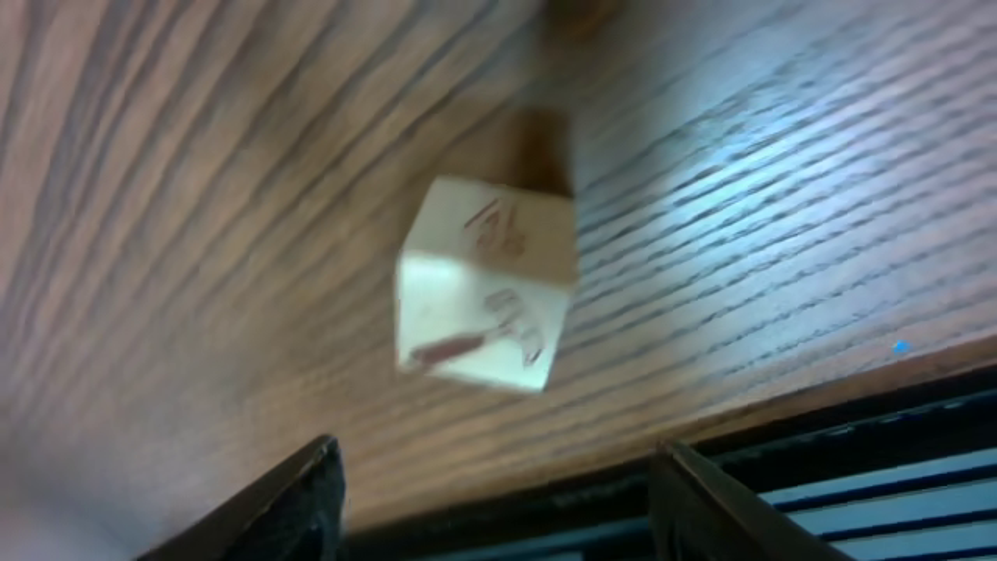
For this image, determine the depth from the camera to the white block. roughly 3 inches
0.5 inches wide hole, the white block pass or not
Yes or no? no
